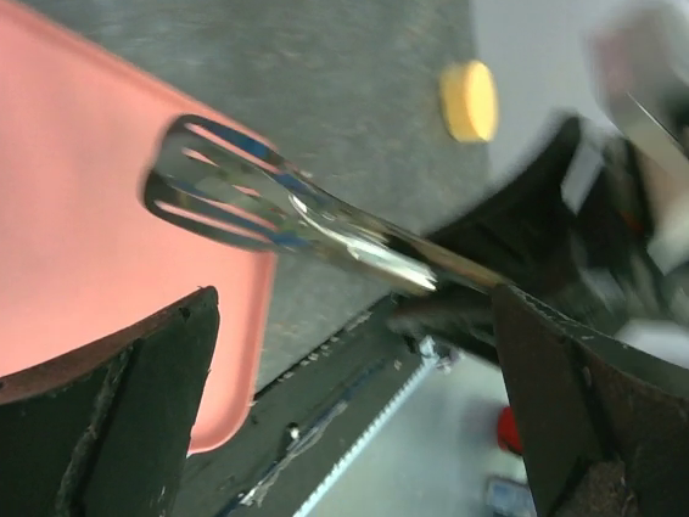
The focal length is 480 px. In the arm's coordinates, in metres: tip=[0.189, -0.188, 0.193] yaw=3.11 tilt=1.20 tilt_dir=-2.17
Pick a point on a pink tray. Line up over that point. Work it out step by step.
Pink tray: at (68, 263)
Spot straight below the gripper: (77, 273)
Error right in the picture ~ -0.004 m
Error up in the picture ~ 0.006 m
Picture right, in the arm's axes = (cos(yaw), sin(yaw)) = (cos(3.11), sin(3.11)) = (-1.000, 0.032)
Picture up, in the arm's axes = (-sin(yaw), cos(yaw)) = (-0.032, -1.000)
Move = error right * picture right + error up * picture up = -0.004 * (-1.000, 0.032) + 0.006 * (-0.032, -1.000) = (0.004, -0.006) m
New position = tip + move = (0.189, -0.188) + (0.004, -0.006) = (0.193, -0.194) m
Length of the move = sqrt(0.004**2 + (-0.006)**2) = 0.007 m
Already lined up (within 0.02 m)? 0.007 < 0.02, so yes
